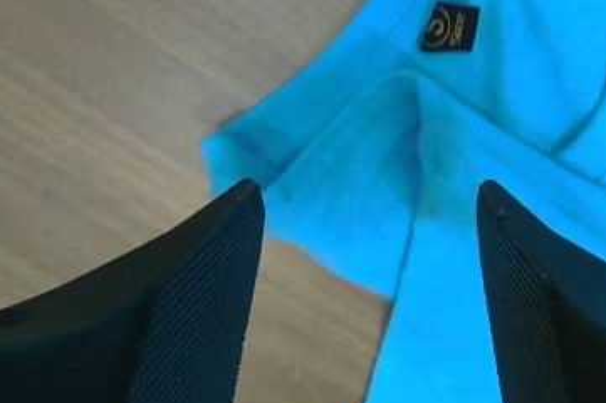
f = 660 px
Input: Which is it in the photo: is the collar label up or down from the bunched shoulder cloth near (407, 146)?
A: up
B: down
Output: A: up
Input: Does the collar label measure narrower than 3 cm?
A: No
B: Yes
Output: B: Yes
